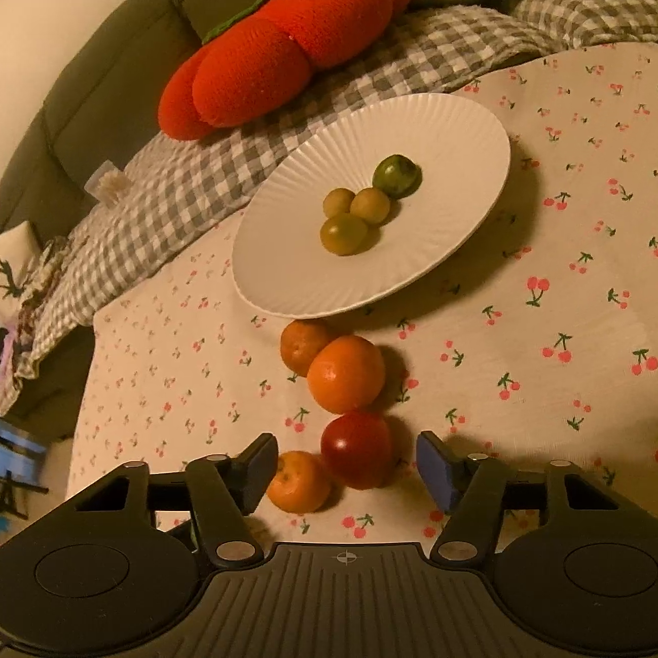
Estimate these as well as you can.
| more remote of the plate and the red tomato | The plate |
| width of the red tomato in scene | 3.6 cm |
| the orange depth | 18.0 cm |
